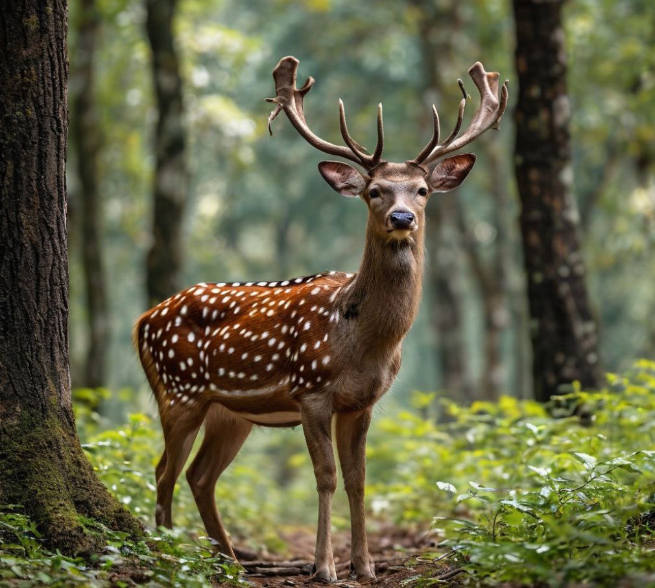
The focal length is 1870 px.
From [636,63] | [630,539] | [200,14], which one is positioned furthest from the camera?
[200,14]

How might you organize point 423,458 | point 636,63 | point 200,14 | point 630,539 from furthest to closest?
point 200,14, point 636,63, point 423,458, point 630,539

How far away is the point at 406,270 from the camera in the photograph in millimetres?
12602

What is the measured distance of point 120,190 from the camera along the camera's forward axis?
52.4 meters

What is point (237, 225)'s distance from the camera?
71.2 meters

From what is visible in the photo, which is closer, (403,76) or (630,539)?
(630,539)

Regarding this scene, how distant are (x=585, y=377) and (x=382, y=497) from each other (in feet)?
8.80

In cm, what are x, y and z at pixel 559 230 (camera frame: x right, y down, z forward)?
(239, -66, 1925)

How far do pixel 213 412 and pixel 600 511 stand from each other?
19.0 feet

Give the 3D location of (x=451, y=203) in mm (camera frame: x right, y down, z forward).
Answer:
(2378, -1742, 36000)

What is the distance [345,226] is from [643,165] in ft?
101

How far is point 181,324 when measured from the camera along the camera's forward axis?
14164 millimetres

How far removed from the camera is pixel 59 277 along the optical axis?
36.0 ft

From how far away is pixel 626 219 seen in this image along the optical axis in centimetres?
4381

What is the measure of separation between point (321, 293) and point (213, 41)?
88.7 ft

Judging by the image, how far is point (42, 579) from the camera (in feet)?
27.6

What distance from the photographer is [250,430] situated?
578 inches

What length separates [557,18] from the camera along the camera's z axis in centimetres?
1956

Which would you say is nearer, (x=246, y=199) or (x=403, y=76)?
(x=403, y=76)

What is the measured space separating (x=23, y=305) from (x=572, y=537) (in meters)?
3.92

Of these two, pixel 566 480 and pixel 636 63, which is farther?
pixel 636 63

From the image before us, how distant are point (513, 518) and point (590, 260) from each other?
38755mm

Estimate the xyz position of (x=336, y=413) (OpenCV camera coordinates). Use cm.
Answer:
(6, 81, 1273)
